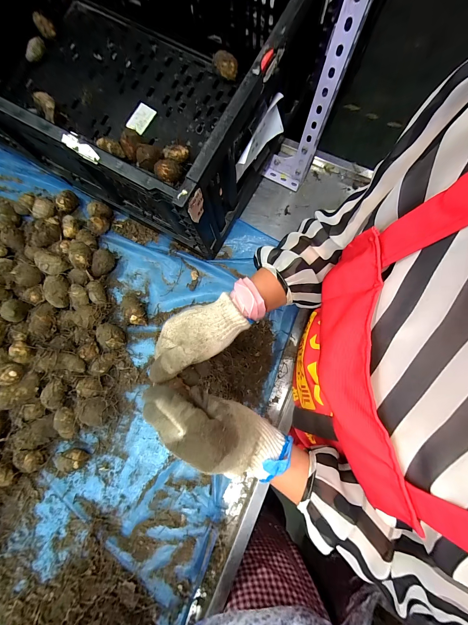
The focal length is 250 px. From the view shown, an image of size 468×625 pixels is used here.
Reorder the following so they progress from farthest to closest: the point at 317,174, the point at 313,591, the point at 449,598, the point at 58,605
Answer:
the point at 317,174 → the point at 313,591 → the point at 58,605 → the point at 449,598

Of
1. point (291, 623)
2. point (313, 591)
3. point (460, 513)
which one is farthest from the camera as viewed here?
point (313, 591)

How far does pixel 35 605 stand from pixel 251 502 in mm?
351

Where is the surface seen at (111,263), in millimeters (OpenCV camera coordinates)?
(-229, -91, 465)

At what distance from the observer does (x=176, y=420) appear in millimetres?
266

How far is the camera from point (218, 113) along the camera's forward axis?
51.1 cm

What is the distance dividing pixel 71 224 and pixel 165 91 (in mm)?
336

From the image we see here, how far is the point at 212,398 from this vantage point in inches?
11.86

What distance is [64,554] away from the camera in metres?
0.397

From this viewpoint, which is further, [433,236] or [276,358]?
[276,358]

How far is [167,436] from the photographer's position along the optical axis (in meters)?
0.263

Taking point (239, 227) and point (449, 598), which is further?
point (239, 227)

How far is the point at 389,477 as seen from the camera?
7.79 inches

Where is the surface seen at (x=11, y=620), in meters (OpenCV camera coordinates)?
(-0.328, 0.453, 0.372)

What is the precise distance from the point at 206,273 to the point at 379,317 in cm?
34.2

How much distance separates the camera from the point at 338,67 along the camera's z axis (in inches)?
13.34

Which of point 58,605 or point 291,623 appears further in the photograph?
point 58,605

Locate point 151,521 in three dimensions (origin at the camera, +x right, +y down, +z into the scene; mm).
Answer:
(-133, 333, 401)

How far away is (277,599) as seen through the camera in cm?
37.7

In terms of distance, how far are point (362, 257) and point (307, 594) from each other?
0.525 metres

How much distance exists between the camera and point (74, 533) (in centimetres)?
40.3

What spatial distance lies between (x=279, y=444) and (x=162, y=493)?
24.6 cm

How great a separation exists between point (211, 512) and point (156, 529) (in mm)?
92
